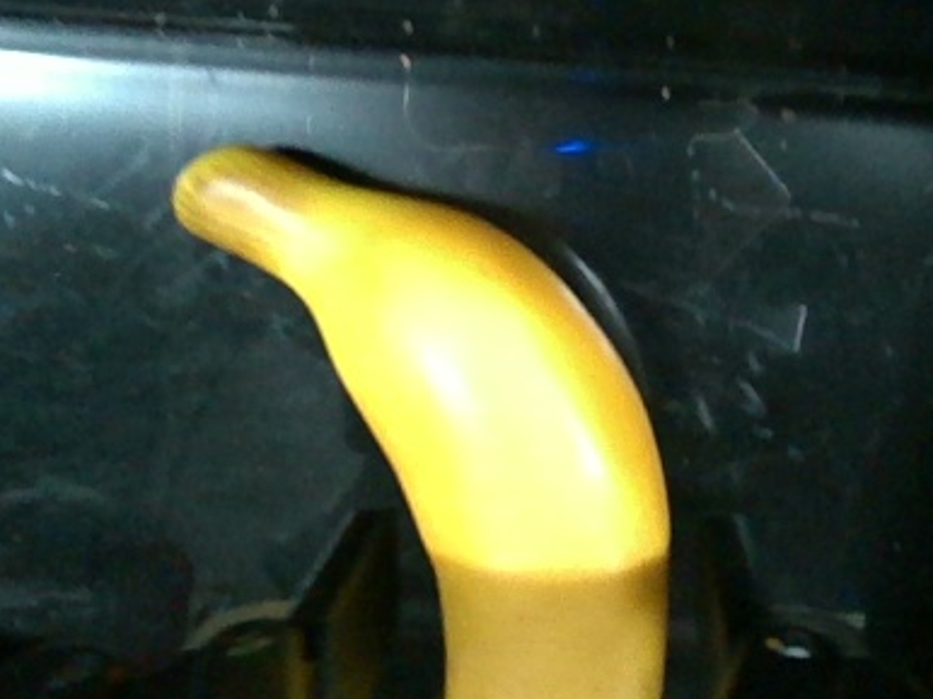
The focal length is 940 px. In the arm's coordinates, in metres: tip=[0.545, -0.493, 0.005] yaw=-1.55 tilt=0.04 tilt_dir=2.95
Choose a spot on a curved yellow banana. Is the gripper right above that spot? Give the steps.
Curved yellow banana: at (501, 405)
Where the gripper would land: (543, 594)
Gap right in the picture ≈ -0.003 m
Gap up in the picture ≈ 0.043 m
Picture right, in the arm's axes = (cos(yaw), sin(yaw)) = (cos(-1.55), sin(-1.55)) = (0.021, -1.000)
Picture up, in the arm's axes = (-sin(yaw), cos(yaw)) = (1.000, 0.021)
Move = gap right × picture right + gap up × picture up = -0.003 × (0.021, -1.000) + 0.043 × (1.000, 0.021) = (0.043, 0.004) m
Target = tip + move = (0.545, -0.493) + (0.043, 0.004) = (0.588, -0.489) m
Length of the move = √(0.043² + 0.004²) = 0.043 m
Lined up (within 0.02 m)? 0.043 ≥ 0.02, so no
